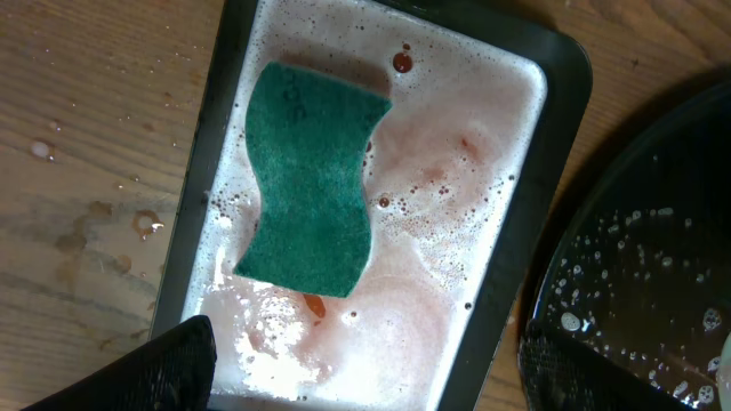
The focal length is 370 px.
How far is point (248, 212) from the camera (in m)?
0.22
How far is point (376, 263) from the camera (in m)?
0.23
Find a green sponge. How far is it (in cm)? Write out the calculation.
Pixel: (313, 115)
Edges: (292, 289), (323, 76)
Size in the image = √((323 − 292)² + (289 − 76)²) = 215 px
Physical size ≈ 12.4 cm
Distance from the camera = focal length × physical size ÷ size in the image = 370 × 12.4 ÷ 215 = 21.3 cm
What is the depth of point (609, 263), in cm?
25.6
